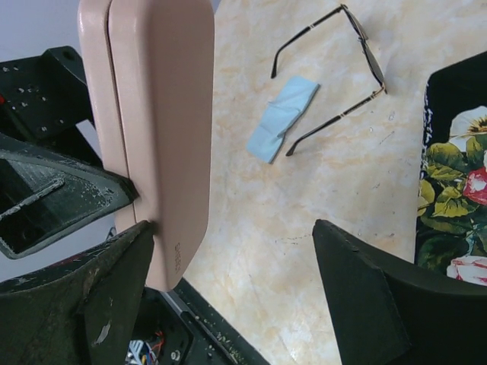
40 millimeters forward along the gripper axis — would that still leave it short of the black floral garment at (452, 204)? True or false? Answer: true
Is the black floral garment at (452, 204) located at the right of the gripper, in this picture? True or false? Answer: true
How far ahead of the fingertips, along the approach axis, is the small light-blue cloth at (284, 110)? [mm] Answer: 277 millimeters
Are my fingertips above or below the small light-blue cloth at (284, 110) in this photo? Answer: below
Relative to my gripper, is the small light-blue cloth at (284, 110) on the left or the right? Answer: right
